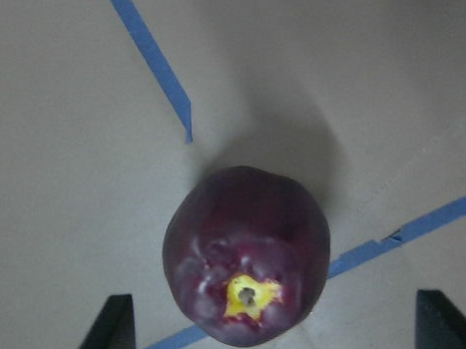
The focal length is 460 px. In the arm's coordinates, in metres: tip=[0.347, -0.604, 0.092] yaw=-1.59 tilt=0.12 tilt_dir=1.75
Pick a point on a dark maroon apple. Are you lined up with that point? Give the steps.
Dark maroon apple: at (245, 249)
Where the gripper would land: (274, 279)
Error right in the image ≈ -0.010 m
Error up in the image ≈ 0.011 m
Image right, in the arm's axes = (cos(yaw), sin(yaw)) = (cos(-1.59), sin(-1.59)) = (-0.019, -1.000)
Image up, in the arm's axes = (-sin(yaw), cos(yaw)) = (1.000, -0.019)
Move = error right × image right + error up × image up = -0.010 × (-0.019, -1.000) + 0.011 × (1.000, -0.019) = (0.011, 0.010) m
New position = tip + move = (0.347, -0.604) + (0.011, 0.010) = (0.358, -0.594) m
Length of the move = √(0.011² + 0.010²) = 0.015 m
Lined up (within 0.02 m)? 0.015 < 0.02, so yes
